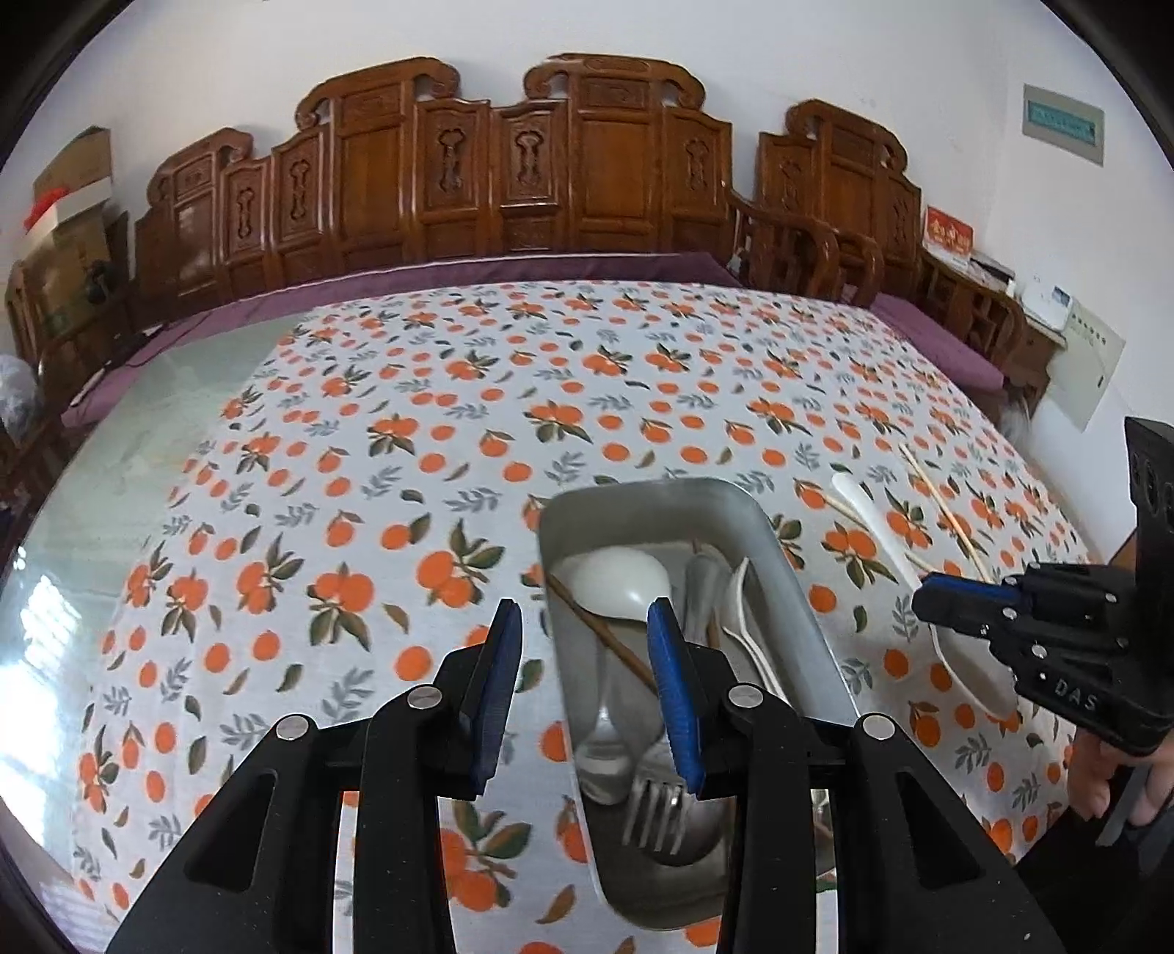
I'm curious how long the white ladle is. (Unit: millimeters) 66 millimetres
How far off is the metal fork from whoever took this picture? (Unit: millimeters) 178 millimetres
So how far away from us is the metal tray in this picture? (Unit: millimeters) 208 millimetres
